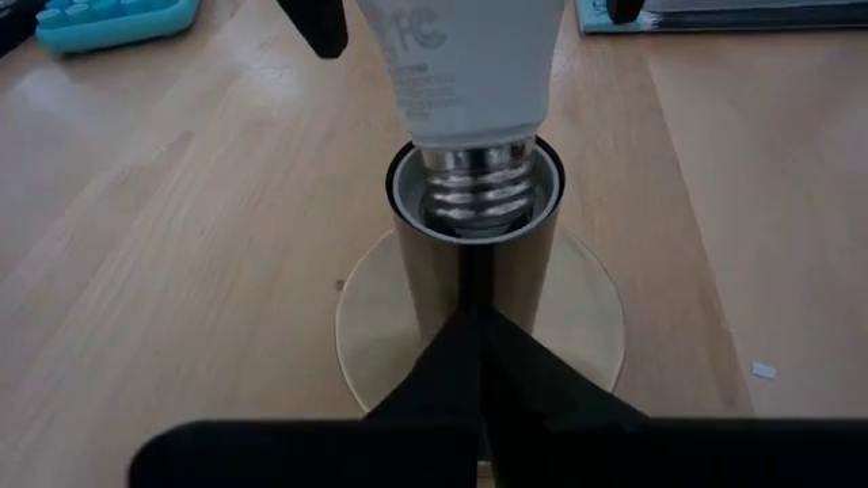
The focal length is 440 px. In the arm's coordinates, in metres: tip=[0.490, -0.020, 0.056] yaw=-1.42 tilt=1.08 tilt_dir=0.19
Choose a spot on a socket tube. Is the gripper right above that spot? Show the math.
Socket tube: pixel (475, 292)
Spot straight below the gripper: (477, 323)
Offset right in the image ≈ 0.000 m
Offset up in the image ≈ 0.000 m
Image right, in the arm's axes = (cos(yaw), sin(yaw)) = (cos(-1.42), sin(-1.42)) = (0.150, -0.989)
Image up, in the arm's axes = (-sin(yaw), cos(yaw)) = (0.989, 0.150)
Move = offset right · image right + offset up · image up = 0.000 · (0.150, -0.989) + 0.000 · (0.989, 0.150) = (0.000, 0.000) m
Goal = tip + move = (0.490, -0.020) + (0.000, 0.000) = (0.490, -0.020) m
Distance to move = √(0.000² + 0.000²) = 0.000 m
Lined up (within 0.02 m)? 0.000 < 0.02, so yes
